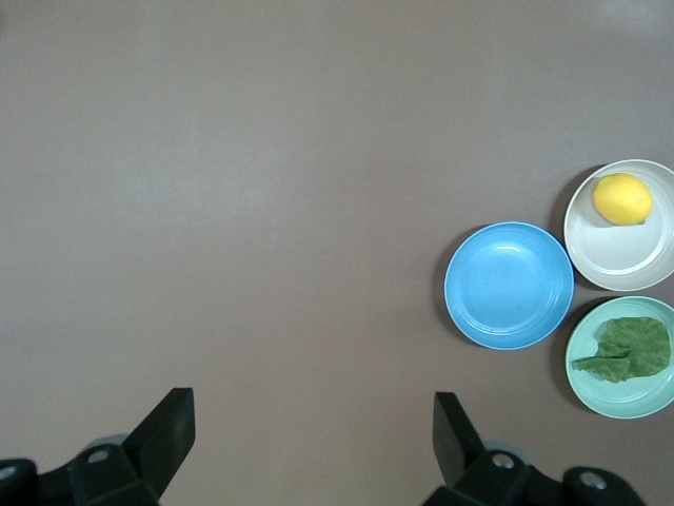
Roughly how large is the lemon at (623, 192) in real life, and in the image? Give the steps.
True size ≈ 7.3 cm
Edge pixels: (623, 173), (623, 225)
Size in the image = 225 − 173 = 52 px
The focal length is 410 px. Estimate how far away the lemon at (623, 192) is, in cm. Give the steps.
Depth = focal length × true size / size in the image = 410 × 7.3 / 52 = 57.6 cm
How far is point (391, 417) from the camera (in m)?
0.667
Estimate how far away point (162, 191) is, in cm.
63.3
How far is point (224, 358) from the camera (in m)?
0.660
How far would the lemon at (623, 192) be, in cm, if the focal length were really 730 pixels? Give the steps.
Depth = focal length × true size / size in the image = 730 × 7.3 / 52 = 102.5 cm
